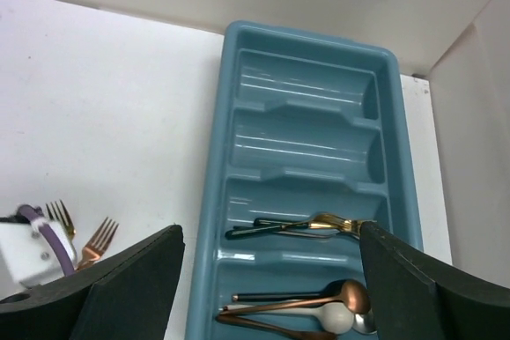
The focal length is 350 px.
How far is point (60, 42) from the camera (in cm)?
58.1
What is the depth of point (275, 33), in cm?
56.5
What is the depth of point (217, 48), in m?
0.64
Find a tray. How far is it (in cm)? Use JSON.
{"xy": [310, 139], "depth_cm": 57.9}
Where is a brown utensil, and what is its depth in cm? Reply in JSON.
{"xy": [318, 339], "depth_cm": 44.6}
